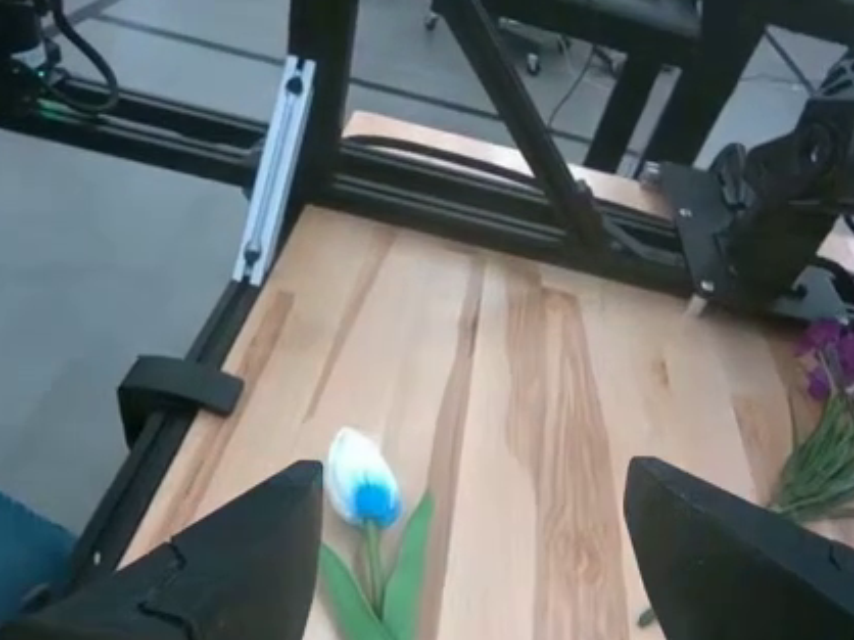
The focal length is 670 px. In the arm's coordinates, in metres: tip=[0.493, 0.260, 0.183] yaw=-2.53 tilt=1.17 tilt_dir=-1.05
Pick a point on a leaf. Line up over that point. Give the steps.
Leaf: at (407, 571)
Going straight down, the gripper lands: below the image
Error right in the image ≈ 0.026 m
Error up in the image ≈ 0.089 m
Image right, in the arm's axes = (cos(yaw), sin(yaw)) = (cos(-2.53), sin(-2.53)) = (-0.819, -0.574)
Image up, in the arm's axes = (-sin(yaw), cos(yaw)) = (0.574, -0.819)
Move = error right × image right + error up × image up = 0.026 × (-0.819, -0.574) + 0.089 × (0.574, -0.819) = (0.030, -0.088) m
Target = tip + move = (0.493, 0.260) + (0.030, -0.088) = (0.523, 0.172) m
Length of the move = √(0.030² + (-0.088)²) = 0.093 m
Lined up before the move (within 0.02 m)? 0.093 ≥ 0.02, so no
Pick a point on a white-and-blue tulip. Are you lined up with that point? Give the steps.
White-and-blue tulip: at (362, 491)
Going straight down, the gripper lands: below the image
Error right in the image ≈ 0.000 m
Error up in the image ≈ 0.112 m
Image right, in the arm's axes = (cos(yaw), sin(yaw)) = (cos(-2.53), sin(-2.53)) = (-0.819, -0.574)
Image up, in the arm's axes = (-sin(yaw), cos(yaw)) = (0.574, -0.819)
Move = error right × image right + error up × image up = 0.000 × (-0.819, -0.574) + 0.112 × (0.574, -0.819) = (0.064, -0.092) m
Target = tip + move = (0.493, 0.260) + (0.064, -0.092) = (0.557, 0.168) m
Length of the move = √(0.064² + (-0.092)²) = 0.112 m
Lined up (within 0.02 m)? 0.112 ≥ 0.02, so no
